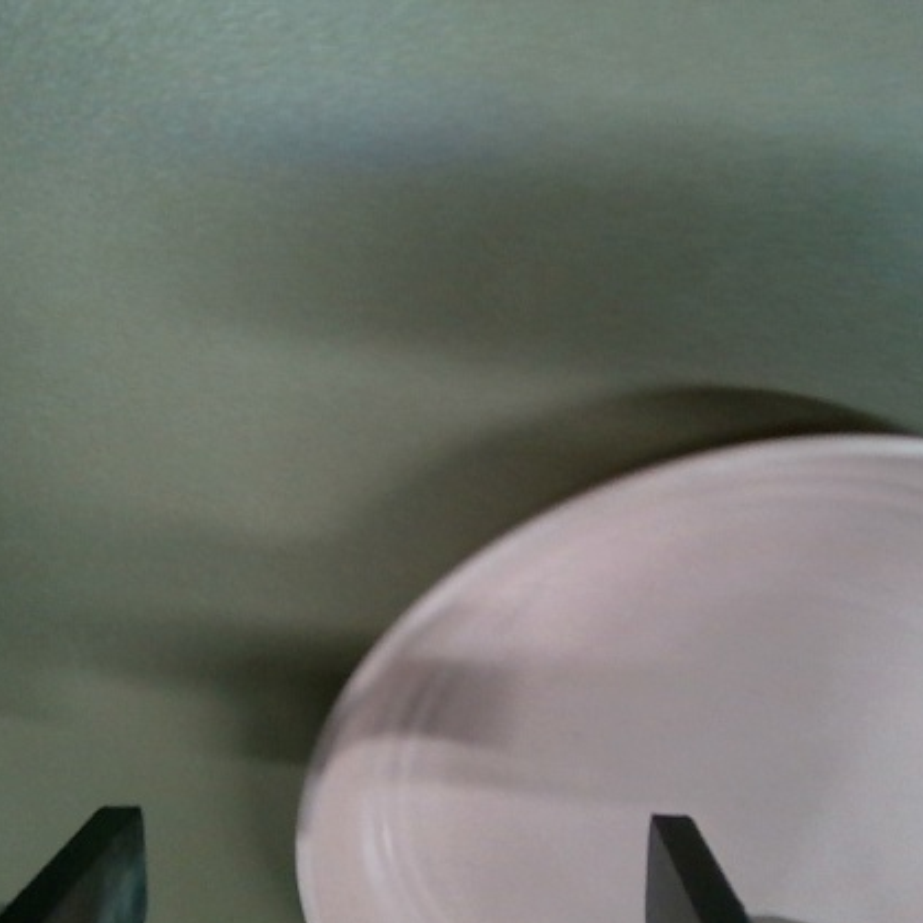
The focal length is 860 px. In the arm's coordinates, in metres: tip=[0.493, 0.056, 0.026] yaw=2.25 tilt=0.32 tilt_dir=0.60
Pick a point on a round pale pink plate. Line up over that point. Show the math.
Round pale pink plate: pixel (853, 650)
Where the gripper would land: (407, 778)
Offset right in the picture ≈ 0.094 m
Offset up in the picture ≈ 0.028 m
Picture right, in the arm's axes = (cos(yaw), sin(yaw)) = (cos(2.25), sin(2.25)) = (-0.628, 0.778)
Picture up, in the arm's axes = (-sin(yaw), cos(yaw)) = (-0.778, -0.628)
Move = offset right × picture right + offset up × picture up = 0.094 × (-0.628, 0.778) + 0.028 × (-0.778, -0.628) = (-0.081, 0.056) m
New position = tip + move = (0.493, 0.056) + (-0.081, 0.056) = (0.412, 0.112) m
Length of the move = √((-0.081)² + 0.056²) = 0.098 m
Lined up already (within 0.02 m)? 0.098 ≥ 0.02, so no
